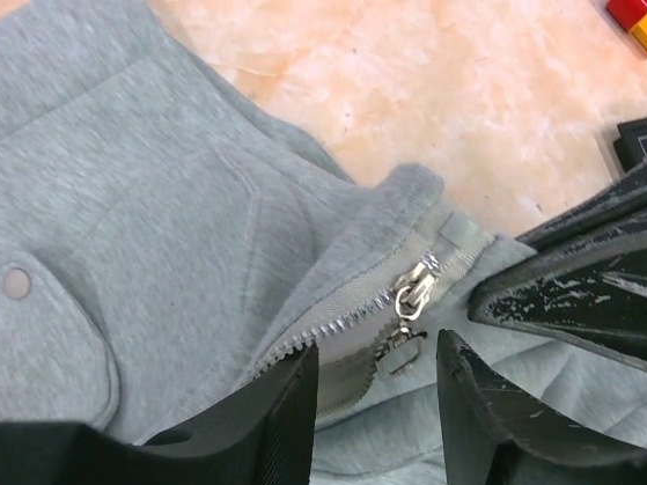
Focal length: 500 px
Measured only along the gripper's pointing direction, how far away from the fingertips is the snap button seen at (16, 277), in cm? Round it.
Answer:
8
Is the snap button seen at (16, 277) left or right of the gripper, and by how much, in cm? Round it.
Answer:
left 18
